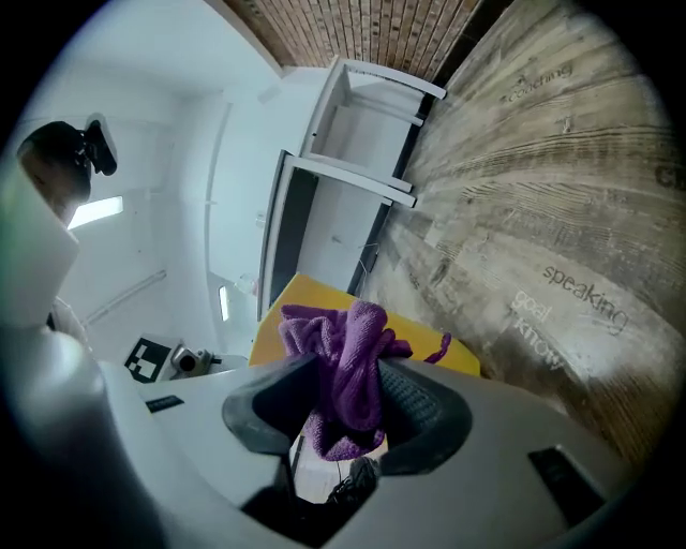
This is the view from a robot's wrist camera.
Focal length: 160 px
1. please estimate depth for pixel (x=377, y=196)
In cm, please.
142.2
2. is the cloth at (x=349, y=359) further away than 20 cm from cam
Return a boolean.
false
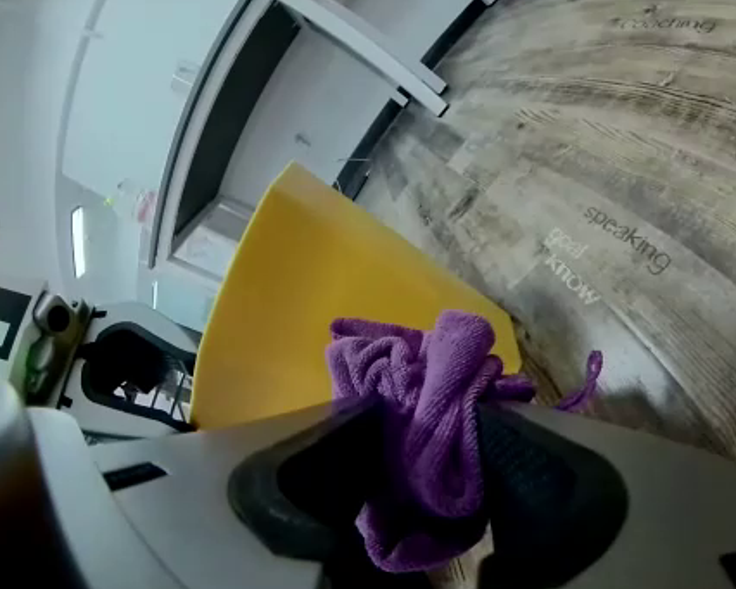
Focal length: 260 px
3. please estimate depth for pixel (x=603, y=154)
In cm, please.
21.8
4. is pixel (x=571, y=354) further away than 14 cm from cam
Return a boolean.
true
